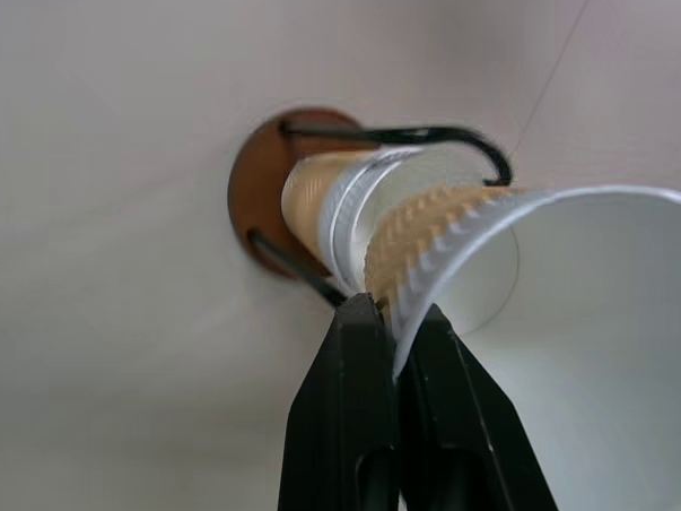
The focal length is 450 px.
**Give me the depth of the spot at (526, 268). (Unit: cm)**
12.4

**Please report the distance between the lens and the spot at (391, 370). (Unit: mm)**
63

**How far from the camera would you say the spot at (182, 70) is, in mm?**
233

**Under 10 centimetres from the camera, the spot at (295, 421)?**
Yes.

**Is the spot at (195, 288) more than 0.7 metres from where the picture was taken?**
No.

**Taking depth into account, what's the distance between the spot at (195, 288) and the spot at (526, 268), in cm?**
20.7

